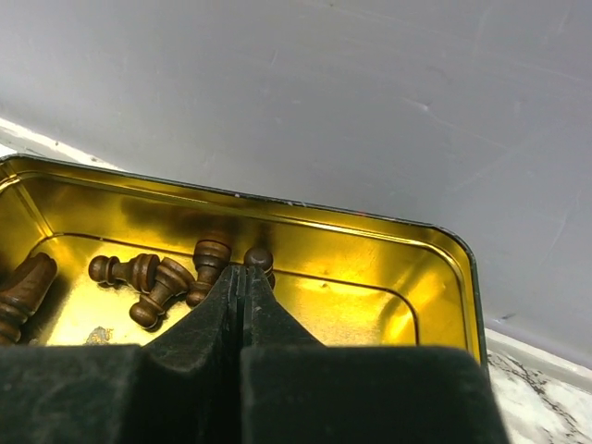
Say the depth of pixel (580, 282).
[A] 15.5 centimetres
[B] 54.6 centimetres
[C] 29.1 centimetres
[D] 102.7 centimetres
[A]
From this vantage point, how far off is pixel (541, 201)?
[A] 20.0 centimetres
[B] 13.5 centimetres
[B]
the camera and pixel (359, 101) less than 18 centimetres apart?
[A] No
[B] Yes
[B]
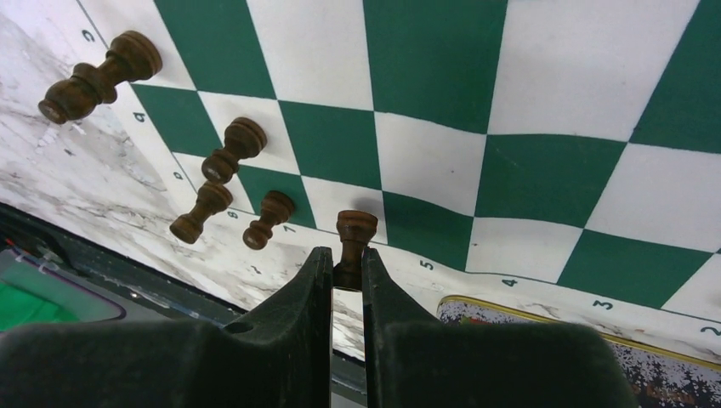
Say the depth of pixel (503, 248).
[A] 14.7 centimetres
[B] 46.5 centimetres
[C] 26.2 centimetres
[A]
From this vantage point, how far off is pixel (403, 247)?
[A] 3.7 centimetres
[B] 6.2 centimetres
[C] 17.2 centimetres
[D] 10.3 centimetres
[C]
the camera and pixel (502, 43) less than 4 centimetres apart?
[A] No
[B] Yes
[A]
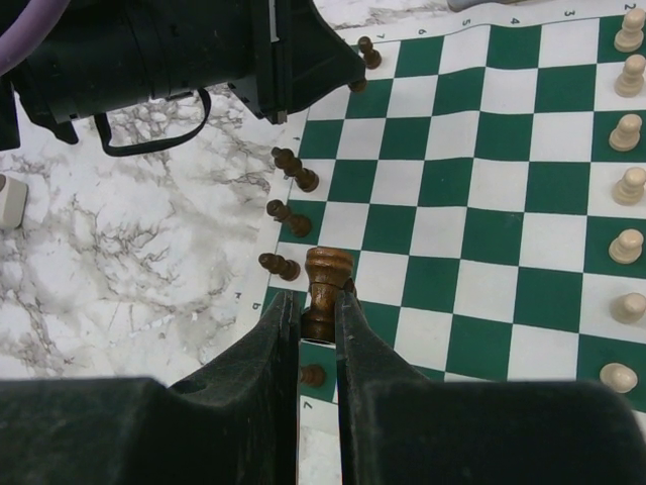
Say the depth of pixel (120, 419).
[A] 2.0 centimetres
[B] 3.3 centimetres
[B]
From this vantage point, how far off is pixel (442, 364)?
[A] 19.7 centimetres
[B] 39.9 centimetres
[C] 56.7 centimetres
[D] 28.0 centimetres
[D]
the camera and pixel (435, 211) less than 70 centimetres apart?
[A] Yes
[B] No
[A]
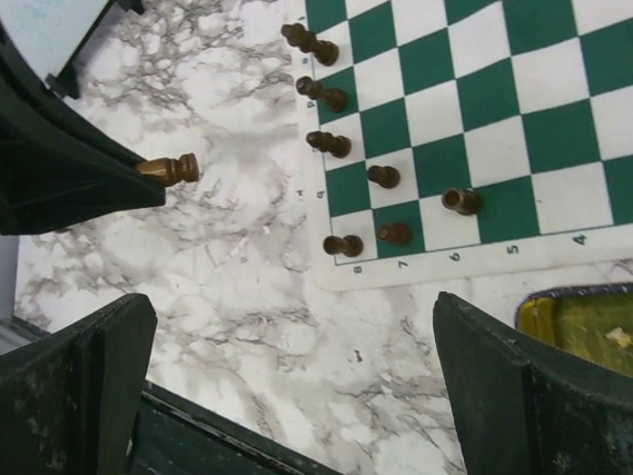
Say the depth of pixel (287, 47).
[A] 40.8 centimetres
[B] 12.3 centimetres
[C] 22.4 centimetres
[A]
From this vantage point, how far off is pixel (367, 115)?
[A] 35.9 centimetres
[B] 19.4 centimetres
[A]
the camera and pixel (250, 328) less than 27 centimetres apart?
[A] Yes
[B] No
[B]
